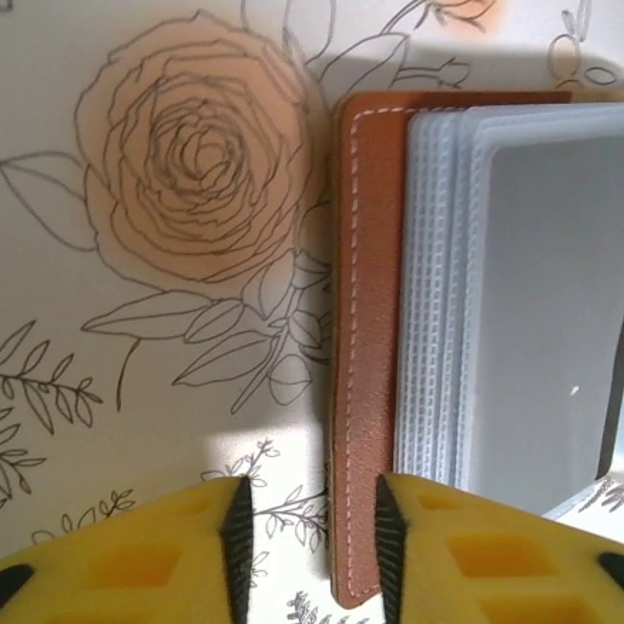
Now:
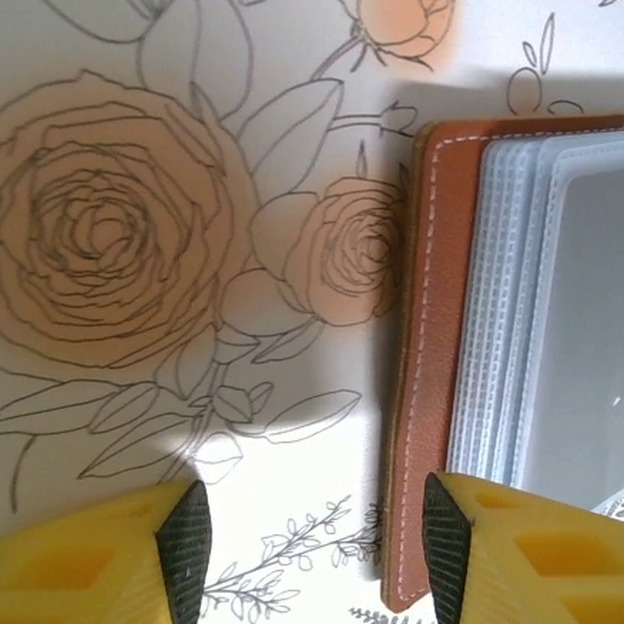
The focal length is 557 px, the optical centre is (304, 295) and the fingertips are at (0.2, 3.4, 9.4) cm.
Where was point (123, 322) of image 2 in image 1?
[218, 240]
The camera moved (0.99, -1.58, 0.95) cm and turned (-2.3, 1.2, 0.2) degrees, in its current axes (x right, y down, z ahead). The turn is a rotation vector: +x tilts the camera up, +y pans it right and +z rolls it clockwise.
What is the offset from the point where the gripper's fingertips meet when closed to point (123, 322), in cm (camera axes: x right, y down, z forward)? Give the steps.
In image 1: (218, 240)
Lens distortion: small
Corrected for the turn = (218, 240) rotated by (2.3, -1.2, -0.2) degrees = (205, 217)
Parallax in y = 217 - 322 = -105 px
Pixels from centre = 217 - 295 = -78 px
Depth = (focal length × move down - pixels from centre × move ahead) / parallax = (557 × (-1.58) - (-78) × 0.95) / (-105) = (-880.06 - (-74.1)) / (-105) = -805.96 / (-105) = 7.7 cm
Right of the camera = (x - centre x) × depth / focal length = (123 - 304) × 7.7 / 557 = -2.5 cm
Down from the camera = (y - centre y) × depth / focal length = (322 - 295) × 7.7 / 557 = 0.4 cm
Offset = (right, down, depth) - fingertips = (-2.5, 0.4, 7.7) - (0.2, 3.4, 9.4) = (-2.7, -3.0, -1.7) cm
Between the fingers? no
